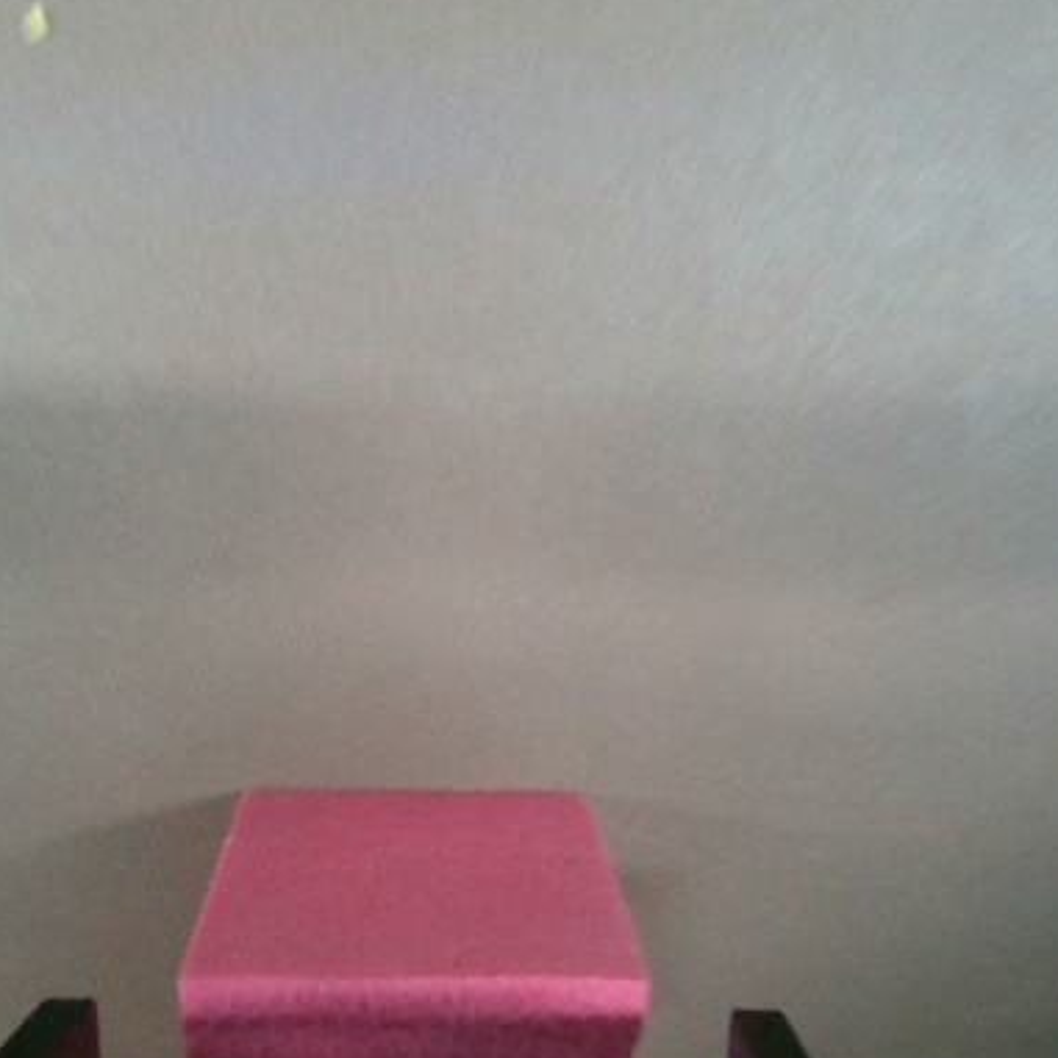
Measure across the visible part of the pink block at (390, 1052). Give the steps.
Real span ≈ 5.6 cm
Opposite edges: (190, 1052), (631, 1052)
Span in pixels = 631 − 190 = 441 px
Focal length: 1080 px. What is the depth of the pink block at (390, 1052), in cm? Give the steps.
Distance from the camera = focal length × real span / span in pixels = 1080 × 5.6 / 441 = 13.7 cm
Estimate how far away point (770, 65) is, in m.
0.159
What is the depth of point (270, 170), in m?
0.160
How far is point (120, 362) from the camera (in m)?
0.167
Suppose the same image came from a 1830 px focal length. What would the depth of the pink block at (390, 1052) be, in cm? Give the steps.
Distance from the camera = focal length × real span / span in pixels = 1830 × 5.6 / 441 = 23.2 cm
